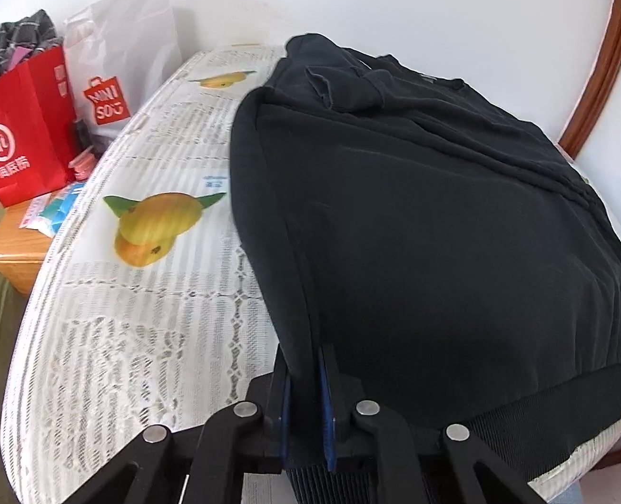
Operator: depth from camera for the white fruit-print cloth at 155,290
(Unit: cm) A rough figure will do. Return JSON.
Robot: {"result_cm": 13}
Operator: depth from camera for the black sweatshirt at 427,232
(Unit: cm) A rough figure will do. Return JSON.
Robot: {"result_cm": 18}
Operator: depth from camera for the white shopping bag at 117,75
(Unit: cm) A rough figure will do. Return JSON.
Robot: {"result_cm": 34}
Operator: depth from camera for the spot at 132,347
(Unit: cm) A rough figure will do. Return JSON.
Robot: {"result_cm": 11}
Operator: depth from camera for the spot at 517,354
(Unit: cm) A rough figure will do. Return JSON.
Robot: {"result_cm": 14}
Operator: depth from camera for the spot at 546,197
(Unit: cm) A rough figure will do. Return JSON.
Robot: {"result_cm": 27}
